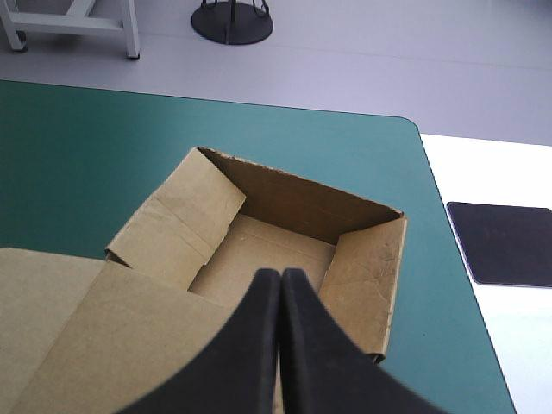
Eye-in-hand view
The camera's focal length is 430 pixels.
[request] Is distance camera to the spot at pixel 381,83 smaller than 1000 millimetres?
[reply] no
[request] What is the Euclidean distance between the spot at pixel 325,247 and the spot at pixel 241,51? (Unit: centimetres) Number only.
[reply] 210.8
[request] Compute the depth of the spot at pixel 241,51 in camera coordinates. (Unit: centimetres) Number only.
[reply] 249.1
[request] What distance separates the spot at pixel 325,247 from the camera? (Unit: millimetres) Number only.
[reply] 591
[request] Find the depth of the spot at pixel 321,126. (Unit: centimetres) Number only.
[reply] 77.4
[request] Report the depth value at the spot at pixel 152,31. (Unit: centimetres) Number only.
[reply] 254.2
